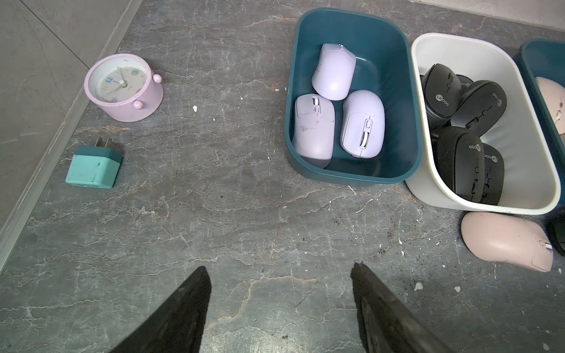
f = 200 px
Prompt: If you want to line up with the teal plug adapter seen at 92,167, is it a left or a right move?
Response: left

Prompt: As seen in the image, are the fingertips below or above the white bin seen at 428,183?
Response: below

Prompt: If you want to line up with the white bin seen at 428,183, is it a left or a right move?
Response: right

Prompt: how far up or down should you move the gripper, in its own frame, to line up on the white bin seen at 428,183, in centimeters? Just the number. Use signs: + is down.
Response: 3.4

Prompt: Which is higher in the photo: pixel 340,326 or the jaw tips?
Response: the jaw tips

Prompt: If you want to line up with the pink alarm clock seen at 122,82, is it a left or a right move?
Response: left

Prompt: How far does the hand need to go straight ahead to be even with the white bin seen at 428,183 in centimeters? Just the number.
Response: 14.2

